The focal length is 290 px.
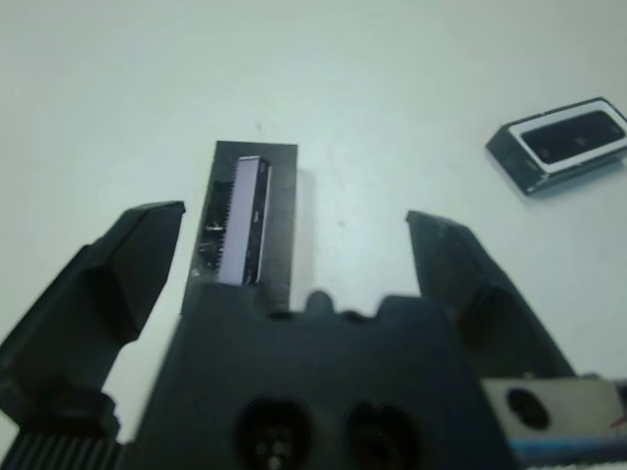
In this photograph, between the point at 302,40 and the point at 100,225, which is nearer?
the point at 100,225

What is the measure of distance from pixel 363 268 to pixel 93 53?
31.4cm

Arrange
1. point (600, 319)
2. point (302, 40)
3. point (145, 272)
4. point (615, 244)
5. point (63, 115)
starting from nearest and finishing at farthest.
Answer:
point (145, 272), point (600, 319), point (615, 244), point (63, 115), point (302, 40)

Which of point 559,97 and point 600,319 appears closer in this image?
point 600,319

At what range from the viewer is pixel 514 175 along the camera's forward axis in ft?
0.675

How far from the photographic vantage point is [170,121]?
0.763 feet

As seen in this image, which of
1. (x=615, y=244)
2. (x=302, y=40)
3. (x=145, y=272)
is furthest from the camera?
(x=302, y=40)

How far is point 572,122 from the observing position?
0.683 feet

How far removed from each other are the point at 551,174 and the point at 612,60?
8.99 inches

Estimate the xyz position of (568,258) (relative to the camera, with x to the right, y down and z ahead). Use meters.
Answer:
(0.176, 0.014, 0.185)

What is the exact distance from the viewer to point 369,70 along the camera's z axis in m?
0.257

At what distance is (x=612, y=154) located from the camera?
0.657 feet

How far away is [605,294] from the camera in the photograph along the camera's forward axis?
174 mm

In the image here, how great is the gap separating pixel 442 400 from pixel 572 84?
35.6 cm

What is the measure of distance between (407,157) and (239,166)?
12.5 cm

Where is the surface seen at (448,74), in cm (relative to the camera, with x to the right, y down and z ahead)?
(13.4, -14.5, 25.8)

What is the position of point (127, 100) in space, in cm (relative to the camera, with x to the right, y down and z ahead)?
(-14.4, -11.5, 24.2)

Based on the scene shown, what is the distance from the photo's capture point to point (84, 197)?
20.4 cm

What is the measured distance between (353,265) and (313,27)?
0.247 meters

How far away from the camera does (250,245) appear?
157 mm

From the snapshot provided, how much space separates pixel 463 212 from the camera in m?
0.197

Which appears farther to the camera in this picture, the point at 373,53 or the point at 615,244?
the point at 373,53
